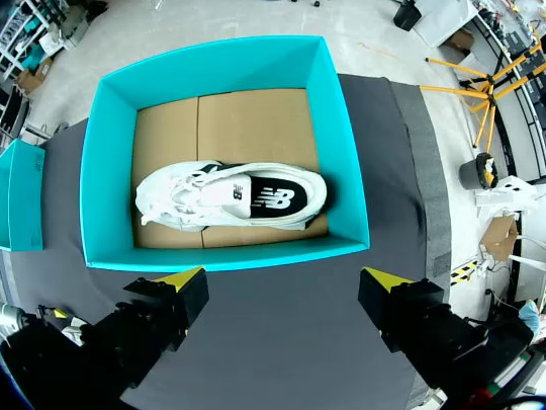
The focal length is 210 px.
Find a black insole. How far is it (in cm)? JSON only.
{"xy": [276, 197], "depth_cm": 30.2}
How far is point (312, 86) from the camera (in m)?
0.332
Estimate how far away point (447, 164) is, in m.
1.253
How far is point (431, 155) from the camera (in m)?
0.398
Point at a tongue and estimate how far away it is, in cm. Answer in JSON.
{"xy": [230, 192], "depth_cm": 25.5}
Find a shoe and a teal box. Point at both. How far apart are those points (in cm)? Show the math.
Shoe: at (186, 196), depth ≈ 25.5 cm
Teal box: at (254, 63), depth ≈ 29.1 cm
Offset in the image plane ≈ 22.6 cm
Depth offset = 29.1 − 25.5 = 3.6 cm
Total distance = √(offset in the image plane² + depth offset²) = √(22.6² + 3.6²) = 22.9 cm
